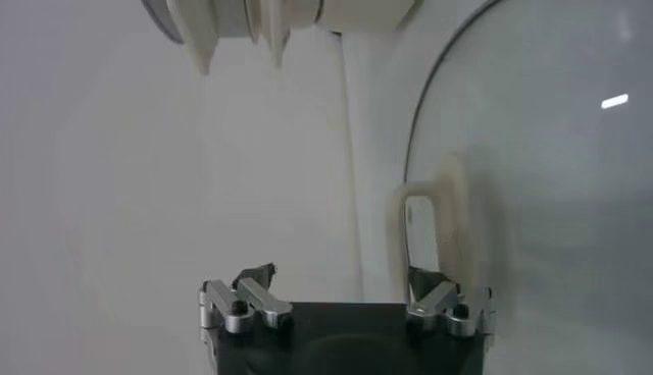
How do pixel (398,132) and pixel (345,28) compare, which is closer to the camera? Pixel (345,28)
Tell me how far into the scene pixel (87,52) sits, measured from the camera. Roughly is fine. 551 mm
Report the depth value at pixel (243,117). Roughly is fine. 574 mm
